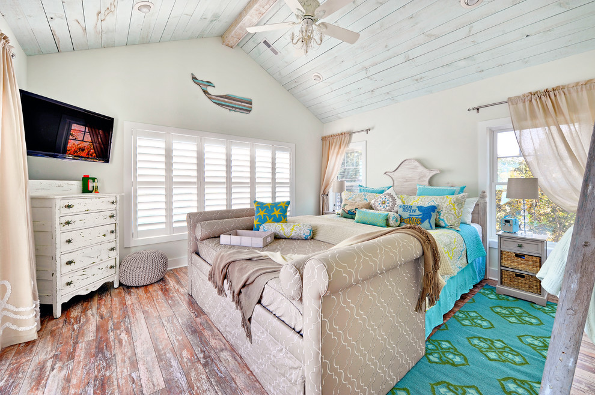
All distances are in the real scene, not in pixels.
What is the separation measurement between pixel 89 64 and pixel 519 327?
5035mm

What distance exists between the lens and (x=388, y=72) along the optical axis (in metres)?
3.45

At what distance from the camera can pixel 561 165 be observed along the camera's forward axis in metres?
2.48

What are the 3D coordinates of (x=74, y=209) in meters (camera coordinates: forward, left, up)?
(2.32, 2.07, -0.11)

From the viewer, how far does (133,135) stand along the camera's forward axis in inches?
127

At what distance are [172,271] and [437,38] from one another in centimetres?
433

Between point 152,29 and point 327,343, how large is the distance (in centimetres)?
376

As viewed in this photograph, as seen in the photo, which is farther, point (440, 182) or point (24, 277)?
point (440, 182)

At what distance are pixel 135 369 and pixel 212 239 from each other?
3.52ft

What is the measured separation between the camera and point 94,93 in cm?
298

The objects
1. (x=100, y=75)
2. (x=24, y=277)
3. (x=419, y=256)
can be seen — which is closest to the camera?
(x=419, y=256)

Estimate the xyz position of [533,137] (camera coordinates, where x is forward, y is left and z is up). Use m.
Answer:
(2.64, -2.49, 0.63)

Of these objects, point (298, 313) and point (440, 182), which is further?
point (440, 182)

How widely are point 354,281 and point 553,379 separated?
867mm

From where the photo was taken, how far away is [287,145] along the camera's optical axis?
15.5ft

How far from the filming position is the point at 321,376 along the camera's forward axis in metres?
1.04

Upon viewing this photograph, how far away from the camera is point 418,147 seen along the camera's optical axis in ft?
12.1

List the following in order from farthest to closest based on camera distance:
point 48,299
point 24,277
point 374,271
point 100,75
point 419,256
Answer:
1. point 100,75
2. point 48,299
3. point 24,277
4. point 419,256
5. point 374,271

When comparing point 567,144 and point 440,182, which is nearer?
point 567,144

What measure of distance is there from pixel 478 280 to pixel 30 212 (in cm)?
440

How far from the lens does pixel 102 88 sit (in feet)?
9.95

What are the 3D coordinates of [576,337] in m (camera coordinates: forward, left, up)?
(0.97, -1.08, -0.54)

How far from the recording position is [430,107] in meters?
3.58
